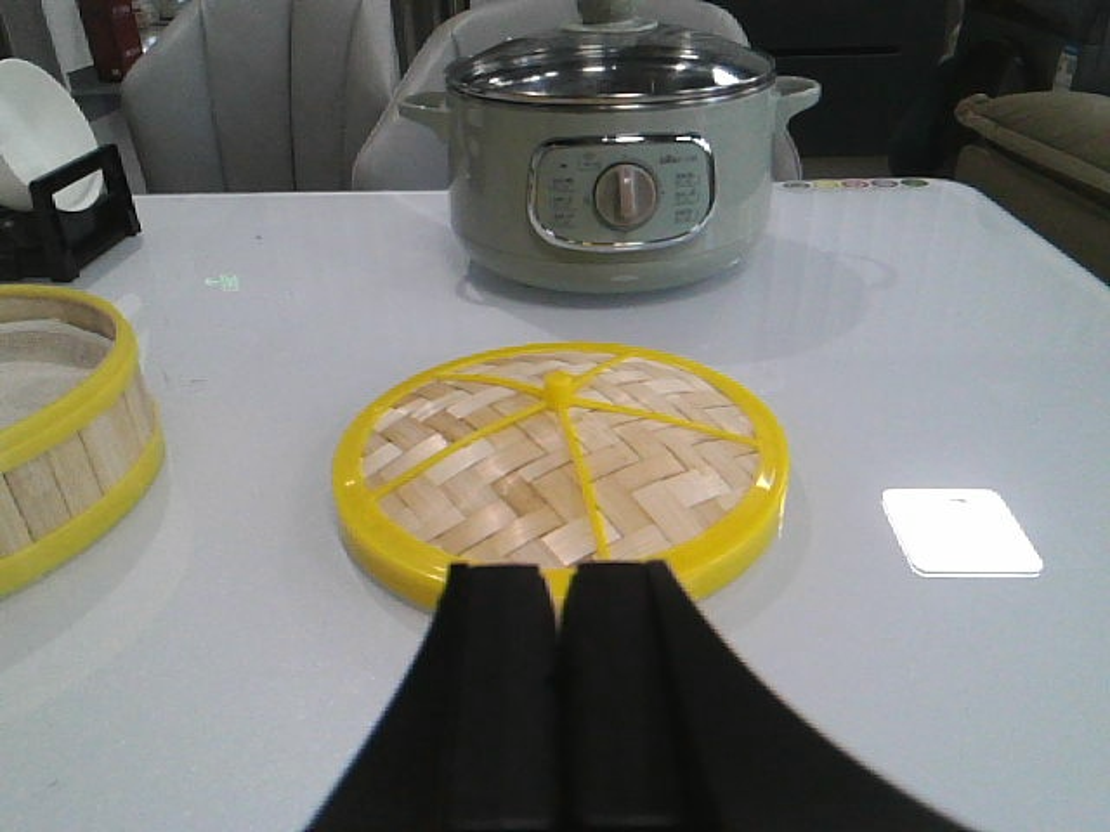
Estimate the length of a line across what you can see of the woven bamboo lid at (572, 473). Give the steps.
Real span ≈ 21.2 cm
Edges: (333, 481), (787, 466)
Span in the image = sqrt((787 - 333)^2 + (481 - 466)^2) = 454 px
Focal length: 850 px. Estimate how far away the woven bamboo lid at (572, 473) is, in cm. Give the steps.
Depth = focal length * real span / span in the image = 850 * 21.2 / 454 = 39.7 cm
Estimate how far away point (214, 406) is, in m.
0.502
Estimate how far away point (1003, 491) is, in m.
0.411
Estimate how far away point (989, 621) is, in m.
0.338
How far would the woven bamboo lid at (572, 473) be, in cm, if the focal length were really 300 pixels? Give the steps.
Depth = focal length * real span / span in the image = 300 * 21.2 / 454 = 14.0 cm
